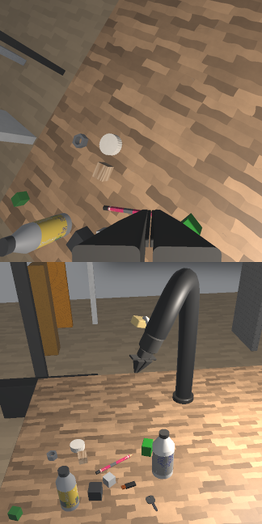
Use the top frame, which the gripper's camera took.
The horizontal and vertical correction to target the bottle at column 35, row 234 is 0.23 m left and 0.17 m down.
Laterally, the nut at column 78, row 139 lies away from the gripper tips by 0.20 m left.
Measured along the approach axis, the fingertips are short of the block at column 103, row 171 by 0.29 m.
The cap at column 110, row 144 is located 0.32 m from the end effector's fingertips.
